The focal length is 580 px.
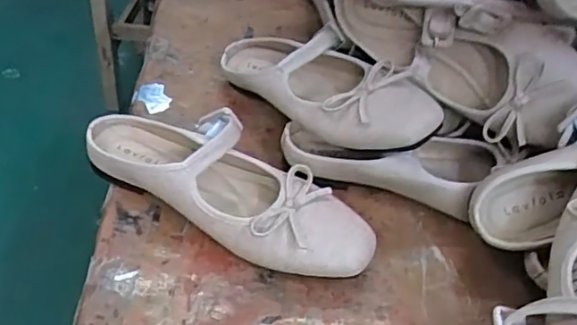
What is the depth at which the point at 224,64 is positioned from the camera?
56.5 centimetres

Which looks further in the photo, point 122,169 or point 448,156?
point 448,156

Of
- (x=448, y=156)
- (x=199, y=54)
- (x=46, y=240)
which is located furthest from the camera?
(x=46, y=240)

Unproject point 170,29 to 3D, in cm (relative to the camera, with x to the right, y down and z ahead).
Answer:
(-12.8, -14.3, 62.3)

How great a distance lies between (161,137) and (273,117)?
114 millimetres

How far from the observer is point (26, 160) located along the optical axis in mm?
1448

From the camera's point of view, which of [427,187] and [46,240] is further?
[46,240]

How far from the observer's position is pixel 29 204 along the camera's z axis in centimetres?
136.4

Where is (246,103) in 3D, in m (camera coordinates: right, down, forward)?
(-0.041, -0.057, 0.555)

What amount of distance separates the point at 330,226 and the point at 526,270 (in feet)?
0.48

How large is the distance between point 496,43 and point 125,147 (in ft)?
1.00

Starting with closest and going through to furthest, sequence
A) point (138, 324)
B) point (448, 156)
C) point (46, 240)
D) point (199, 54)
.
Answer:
point (138, 324), point (448, 156), point (199, 54), point (46, 240)

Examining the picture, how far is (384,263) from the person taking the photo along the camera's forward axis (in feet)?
1.42

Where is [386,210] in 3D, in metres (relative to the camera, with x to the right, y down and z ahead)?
(0.081, 0.039, 0.475)

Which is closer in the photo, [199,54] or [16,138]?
[199,54]

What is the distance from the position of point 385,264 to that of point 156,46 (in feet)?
1.13

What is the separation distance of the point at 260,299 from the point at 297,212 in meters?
0.07

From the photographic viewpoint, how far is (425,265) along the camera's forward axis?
1.439 ft

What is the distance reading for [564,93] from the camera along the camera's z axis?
0.41 metres

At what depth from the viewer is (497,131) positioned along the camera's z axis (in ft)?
1.49

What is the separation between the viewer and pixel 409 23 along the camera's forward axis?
48.7 cm

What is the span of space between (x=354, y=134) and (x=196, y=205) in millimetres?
128

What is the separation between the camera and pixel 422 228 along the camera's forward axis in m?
0.47
